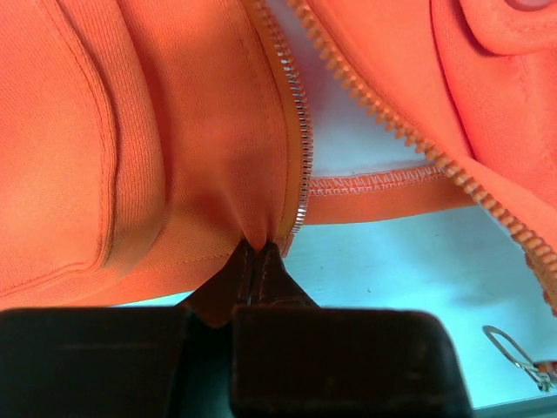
point (452, 16) range from camera (centimeters) = 9.7
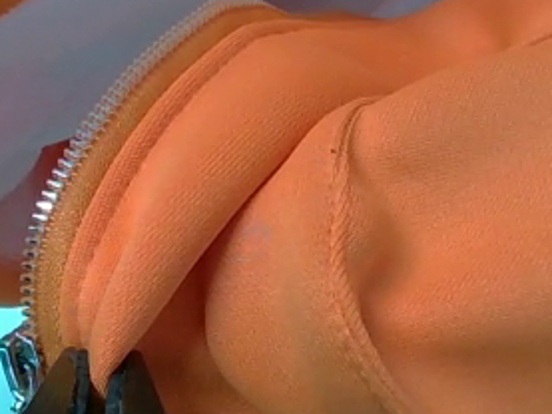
point (439, 327) range from camera (centimeters) = 14.3
